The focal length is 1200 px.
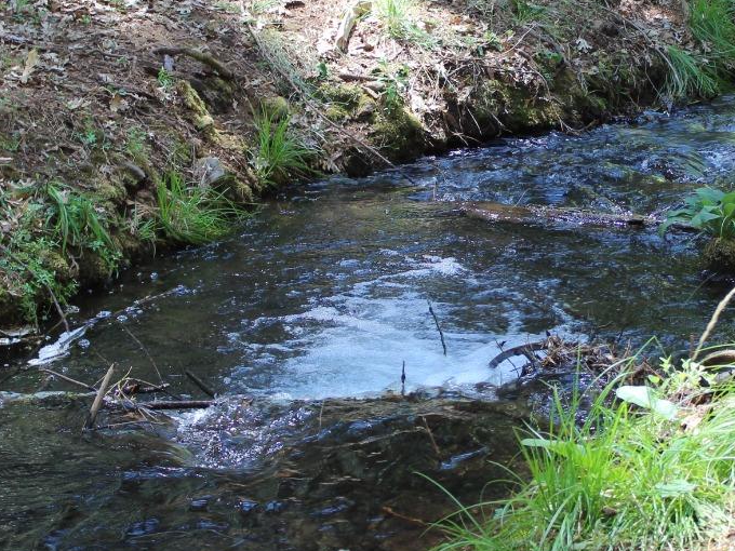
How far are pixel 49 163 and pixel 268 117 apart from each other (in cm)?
127

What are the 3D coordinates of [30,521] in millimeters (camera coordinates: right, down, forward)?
(-914, 670, 3482)

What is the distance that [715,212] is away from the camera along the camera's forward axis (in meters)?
4.88

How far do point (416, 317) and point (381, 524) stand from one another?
4.68ft

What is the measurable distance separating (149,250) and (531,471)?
2.44 m

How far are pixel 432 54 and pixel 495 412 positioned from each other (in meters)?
3.14

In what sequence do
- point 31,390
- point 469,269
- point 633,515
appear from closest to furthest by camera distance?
point 633,515 < point 31,390 < point 469,269

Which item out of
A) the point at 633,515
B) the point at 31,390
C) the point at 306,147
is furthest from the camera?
the point at 306,147

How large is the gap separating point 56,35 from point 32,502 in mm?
3080

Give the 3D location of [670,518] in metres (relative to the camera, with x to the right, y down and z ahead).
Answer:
(0.79, 0.63, 3.11)

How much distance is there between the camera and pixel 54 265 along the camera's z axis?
495cm

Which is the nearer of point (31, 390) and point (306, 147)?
point (31, 390)

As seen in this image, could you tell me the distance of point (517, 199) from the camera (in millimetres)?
5899

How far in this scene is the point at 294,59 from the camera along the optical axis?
6.41m

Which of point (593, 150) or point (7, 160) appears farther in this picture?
point (593, 150)

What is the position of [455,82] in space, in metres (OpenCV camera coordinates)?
(0.49, -1.07, 6.64)

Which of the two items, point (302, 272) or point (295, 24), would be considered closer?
point (302, 272)

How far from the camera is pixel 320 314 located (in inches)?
189

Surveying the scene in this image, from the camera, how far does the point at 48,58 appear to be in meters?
5.79

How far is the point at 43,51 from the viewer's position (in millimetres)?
5849

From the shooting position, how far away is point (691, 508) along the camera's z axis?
10.2 feet

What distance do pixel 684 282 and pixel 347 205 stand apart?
5.75 ft

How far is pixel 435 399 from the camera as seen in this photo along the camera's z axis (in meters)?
4.14
